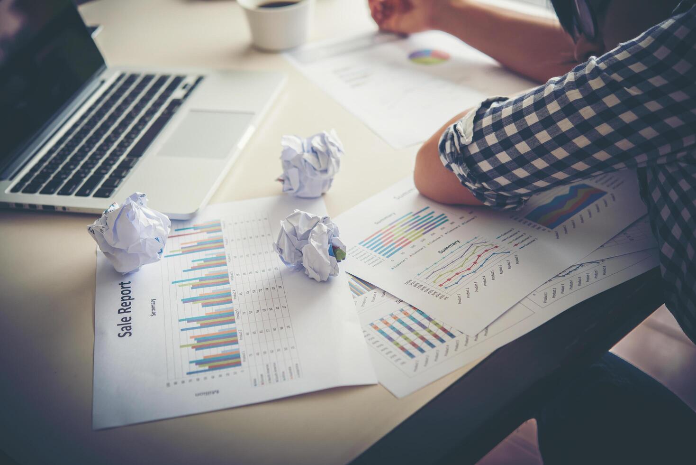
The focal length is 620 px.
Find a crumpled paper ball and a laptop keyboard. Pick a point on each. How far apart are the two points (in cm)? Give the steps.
Crumpled paper ball: pixel (131, 233), depth: about 51.8 cm
Laptop keyboard: pixel (106, 137), depth: about 66.0 cm
Offset in the image plane: about 12.6 cm
Depth offset = 66.0 - 51.8 = 14.2 cm
Straight-line distance = sqrt(offset in the image plane^2 + depth offset^2) = sqrt(12.6^2 + 14.2^2) = 19.0 cm
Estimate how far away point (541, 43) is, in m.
0.753
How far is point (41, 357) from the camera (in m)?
0.482
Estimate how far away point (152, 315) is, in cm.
50.6
